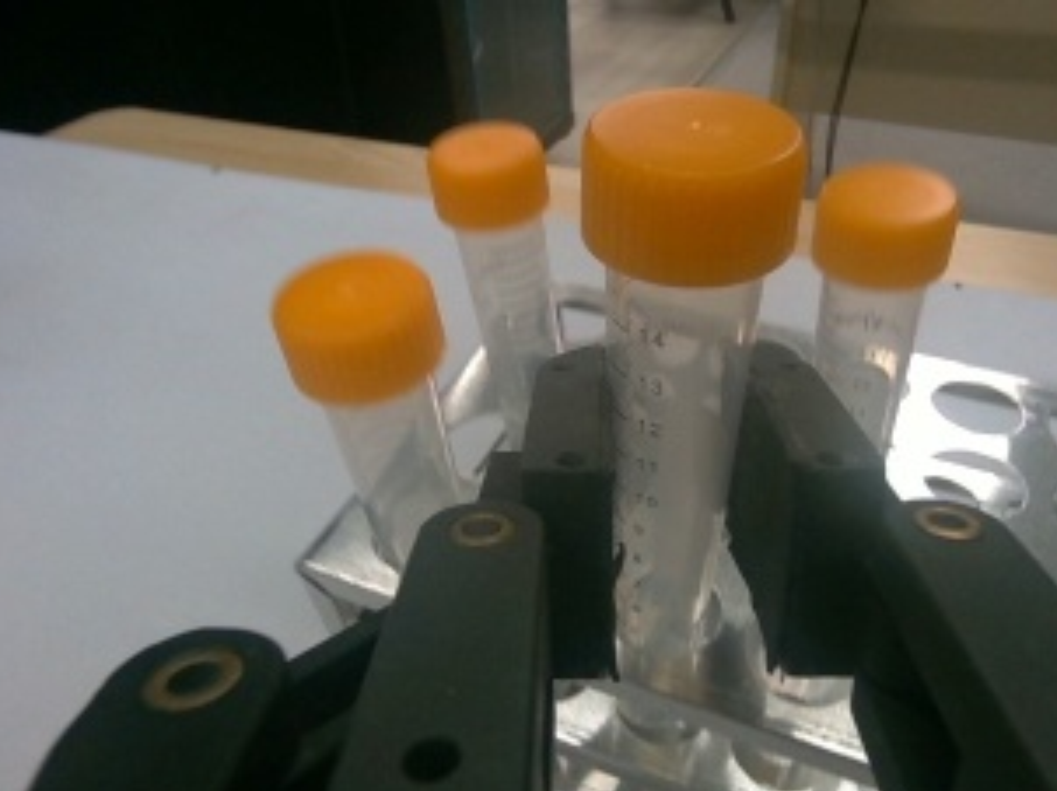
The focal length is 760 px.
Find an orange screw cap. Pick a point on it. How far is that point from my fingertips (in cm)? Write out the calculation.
Where the fingertips would meet: pixel (675, 464), depth ≈ 11.2 cm
Orange screw cap: pixel (887, 201), depth ≈ 11.2 cm
Ahead = object depth − fingertip depth = 11.2 − 11.2 = 0.0 cm
Right of the fingertips ≈ 3.1 cm
Down from the fingertips ≈ -3.9 cm
Straight-line distance = √(ahead² + right² + down²) = √(0.0² + 3.1² + (-3.9)²) = 5.0 cm
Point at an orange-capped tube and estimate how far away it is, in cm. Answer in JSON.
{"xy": [355, 316], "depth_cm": 9.4}
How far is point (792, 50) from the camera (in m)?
1.359
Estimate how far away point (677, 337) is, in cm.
7.6
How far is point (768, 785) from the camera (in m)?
0.110
